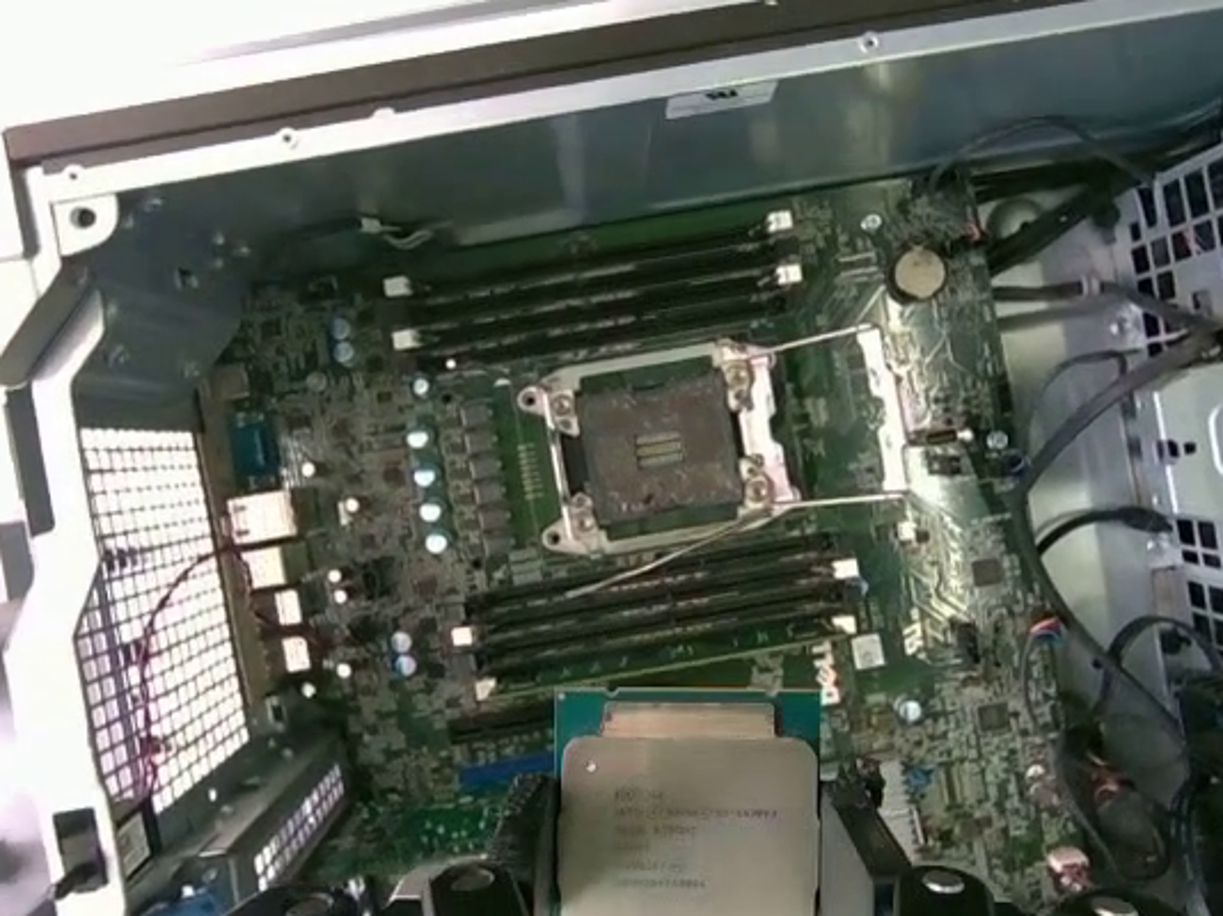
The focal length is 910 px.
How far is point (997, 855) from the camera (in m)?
0.367
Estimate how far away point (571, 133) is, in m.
0.258
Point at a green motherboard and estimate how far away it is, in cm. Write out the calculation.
Location: (740, 399)
Edges: (305, 609), (1006, 539)
Apparent size = √((1006 − 305)² + (609 − 539)²) = 704 px
Physical size ≈ 28.2 cm
Depth = focal length × physical size / apparent size = 910 × 28.2 / 704 = 36.5 cm
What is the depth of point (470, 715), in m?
0.360
